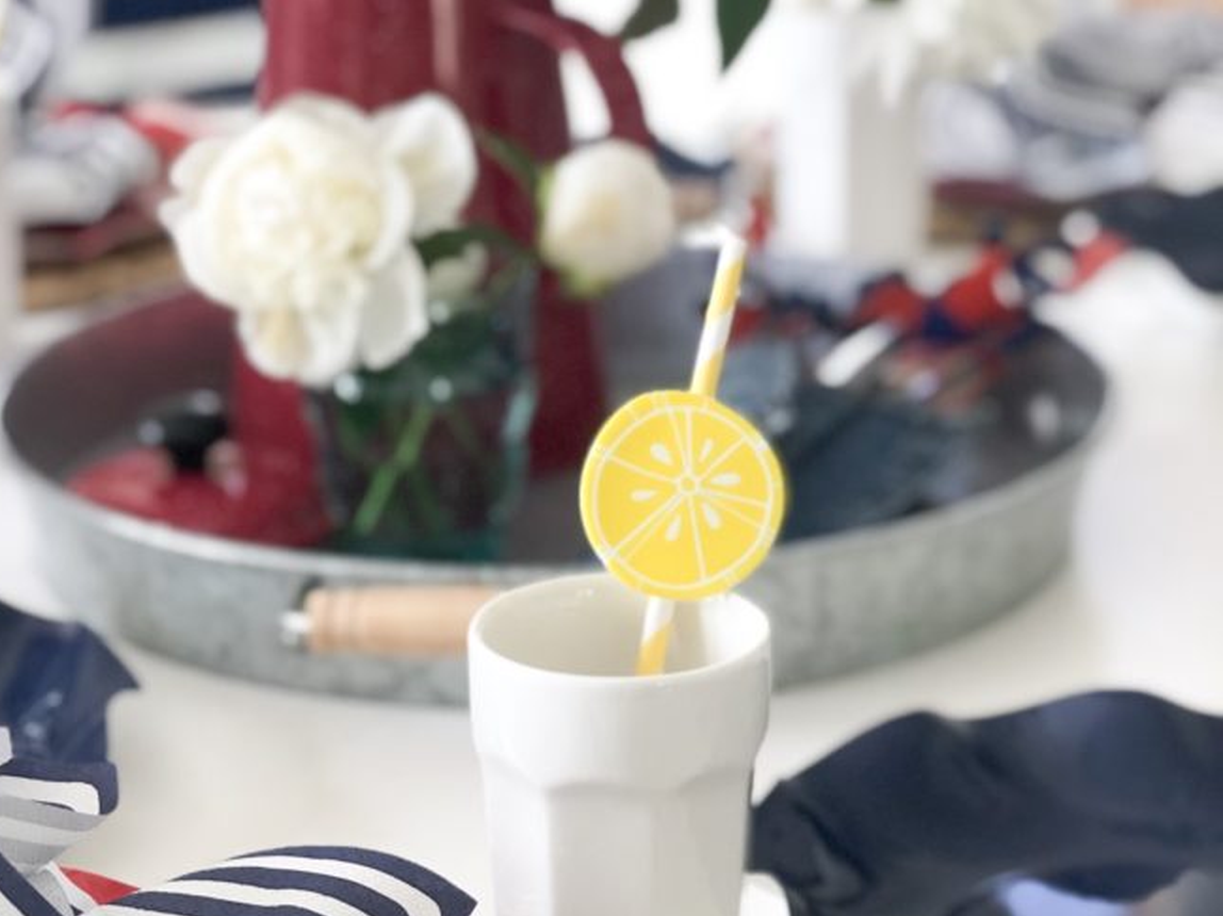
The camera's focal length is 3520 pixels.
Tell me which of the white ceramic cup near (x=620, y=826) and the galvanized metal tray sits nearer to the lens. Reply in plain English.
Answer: The white ceramic cup is nearer.
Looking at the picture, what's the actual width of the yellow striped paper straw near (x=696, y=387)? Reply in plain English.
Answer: Around 0.5 cm across.
